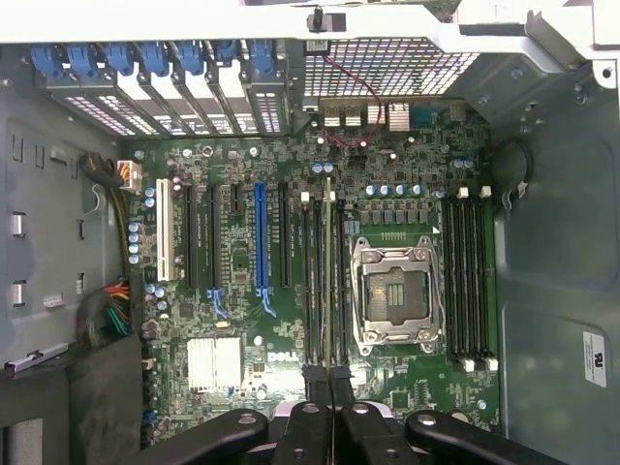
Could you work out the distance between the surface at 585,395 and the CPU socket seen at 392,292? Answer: 149mm
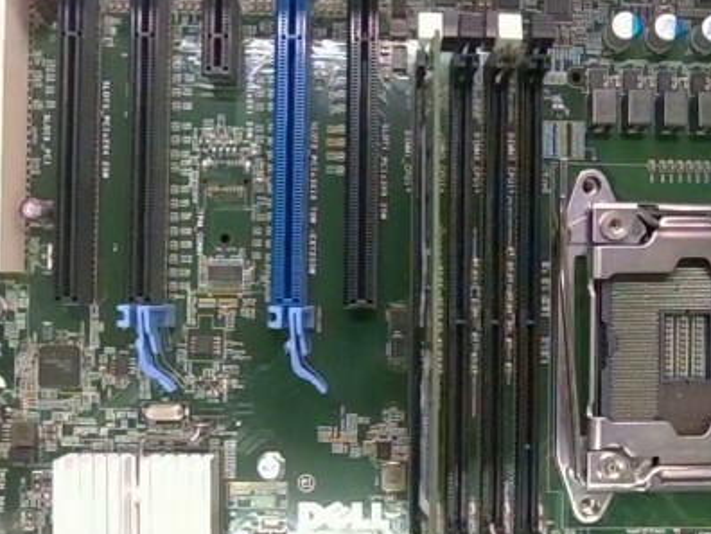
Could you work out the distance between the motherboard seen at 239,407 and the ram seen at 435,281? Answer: 67mm
